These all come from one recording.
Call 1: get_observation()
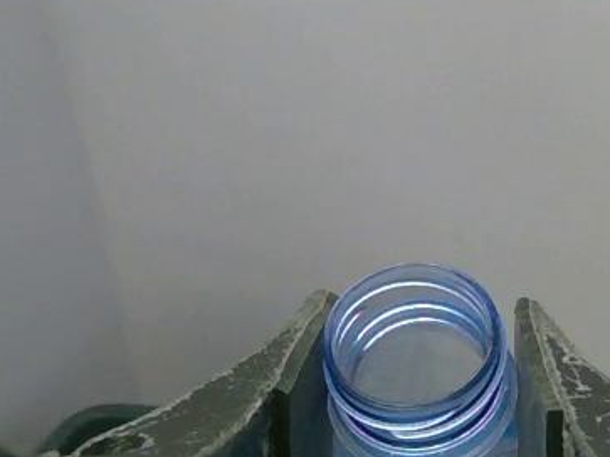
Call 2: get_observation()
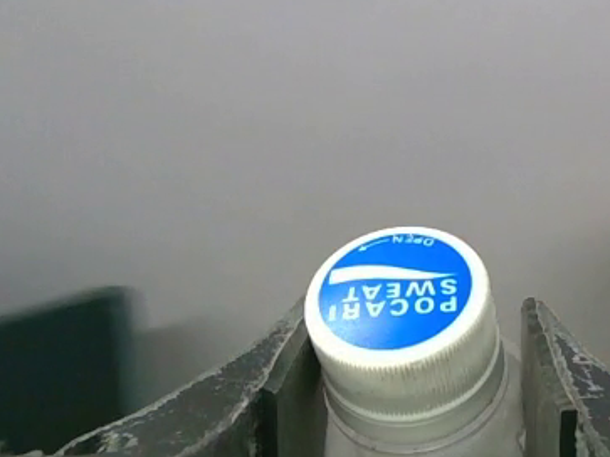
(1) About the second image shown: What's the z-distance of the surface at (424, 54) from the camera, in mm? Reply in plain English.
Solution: 652 mm, roughly.
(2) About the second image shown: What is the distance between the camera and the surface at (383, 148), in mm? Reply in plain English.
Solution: The surface at (383, 148) sits about 693 mm away.
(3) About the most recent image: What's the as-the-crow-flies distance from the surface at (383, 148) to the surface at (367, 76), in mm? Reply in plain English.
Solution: About 73 mm, straight-line.
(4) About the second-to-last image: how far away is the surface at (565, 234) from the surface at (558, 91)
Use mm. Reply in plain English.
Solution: Roughly 94 mm in a straight line.
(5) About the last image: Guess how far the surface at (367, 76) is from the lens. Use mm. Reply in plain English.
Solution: Its depth is about 657 mm.
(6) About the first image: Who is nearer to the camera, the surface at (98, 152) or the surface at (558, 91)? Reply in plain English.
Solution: The surface at (558, 91) is the nearer one.
